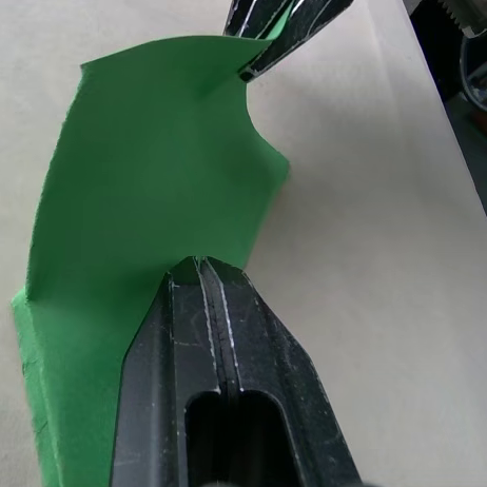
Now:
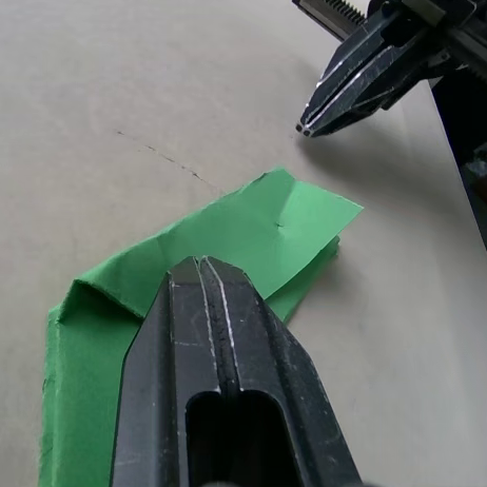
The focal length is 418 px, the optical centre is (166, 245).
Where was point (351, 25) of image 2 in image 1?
out of view
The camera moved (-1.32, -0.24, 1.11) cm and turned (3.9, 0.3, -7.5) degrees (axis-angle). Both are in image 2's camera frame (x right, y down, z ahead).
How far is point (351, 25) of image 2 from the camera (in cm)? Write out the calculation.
Same point in image 1: out of view, so can't triangulate
Estimated depth ≈ 18.7 cm
